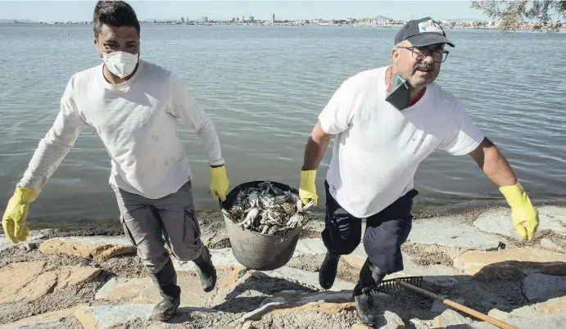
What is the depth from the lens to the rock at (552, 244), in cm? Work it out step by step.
Edge pixels: (539, 241), (565, 249)
True size parallel to the image plane ≈ 28.8 cm
Apparent size = √((565 − 539)² + (249 − 241)²) = 27 px
Focal length ≈ 450 px
Depth = focal length × true size ÷ apparent size = 450 × 28.8 ÷ 27 = 480.0 cm
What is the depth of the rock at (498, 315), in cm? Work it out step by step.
Edge pixels: (488, 310), (510, 318)
True size parallel to the image plane ≈ 16.9 cm
Apparent size = √((510 − 488)² + (318 − 310)²) = 23 px
Depth = focal length × true size ÷ apparent size = 450 × 16.9 ÷ 23 = 330.7 cm
